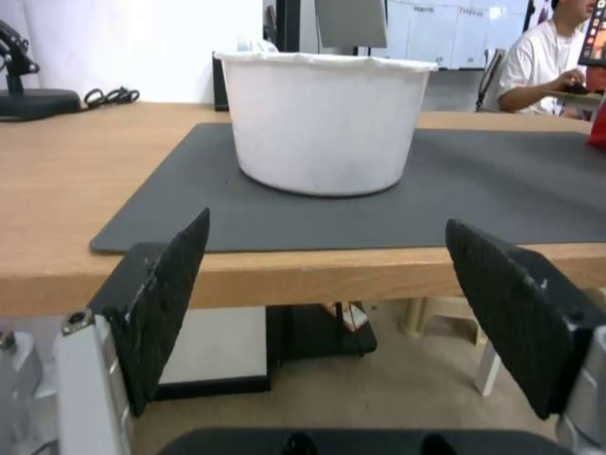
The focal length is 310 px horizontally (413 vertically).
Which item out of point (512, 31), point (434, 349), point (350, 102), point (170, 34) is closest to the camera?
point (350, 102)

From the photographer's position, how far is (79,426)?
0.056 m

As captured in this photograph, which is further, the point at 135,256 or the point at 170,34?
the point at 170,34

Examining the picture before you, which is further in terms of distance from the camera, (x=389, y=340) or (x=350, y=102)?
(x=389, y=340)

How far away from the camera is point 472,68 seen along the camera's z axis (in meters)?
2.945

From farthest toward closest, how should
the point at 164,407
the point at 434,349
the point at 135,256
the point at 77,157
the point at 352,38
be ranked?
the point at 352,38, the point at 434,349, the point at 164,407, the point at 77,157, the point at 135,256

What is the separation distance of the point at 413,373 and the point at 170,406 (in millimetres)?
903

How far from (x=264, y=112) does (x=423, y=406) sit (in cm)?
108.7

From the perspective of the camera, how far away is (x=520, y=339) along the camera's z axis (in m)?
0.088

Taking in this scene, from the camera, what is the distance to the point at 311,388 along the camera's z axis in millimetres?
1127

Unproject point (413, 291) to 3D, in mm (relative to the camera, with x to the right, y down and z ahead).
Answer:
(88, 37, 247)

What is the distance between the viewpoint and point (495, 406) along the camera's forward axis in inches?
43.38

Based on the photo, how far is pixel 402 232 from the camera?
0.867 feet

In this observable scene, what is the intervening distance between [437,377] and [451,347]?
0.591ft

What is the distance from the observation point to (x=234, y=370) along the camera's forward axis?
1.090 metres

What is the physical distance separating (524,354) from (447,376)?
1.282 meters

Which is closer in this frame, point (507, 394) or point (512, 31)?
point (507, 394)

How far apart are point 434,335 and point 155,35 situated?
1.345m

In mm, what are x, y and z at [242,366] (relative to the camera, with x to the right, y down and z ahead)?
(-219, 367, 1089)

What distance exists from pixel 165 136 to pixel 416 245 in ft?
1.376

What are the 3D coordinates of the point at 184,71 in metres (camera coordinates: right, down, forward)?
(-0.305, -0.304, 0.780)

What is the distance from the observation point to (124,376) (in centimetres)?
7.8

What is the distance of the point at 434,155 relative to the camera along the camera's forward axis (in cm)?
46.1
